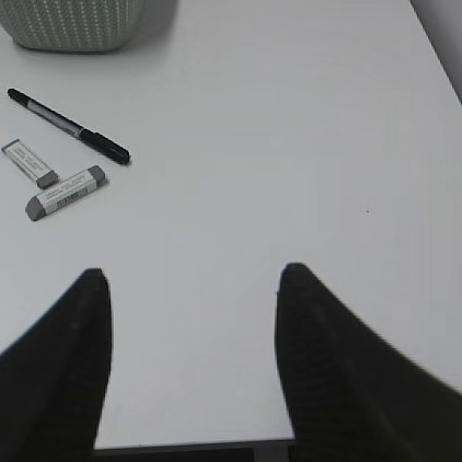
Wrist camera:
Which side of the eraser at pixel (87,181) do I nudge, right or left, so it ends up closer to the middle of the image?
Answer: Left
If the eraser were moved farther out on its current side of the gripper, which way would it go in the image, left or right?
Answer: Left
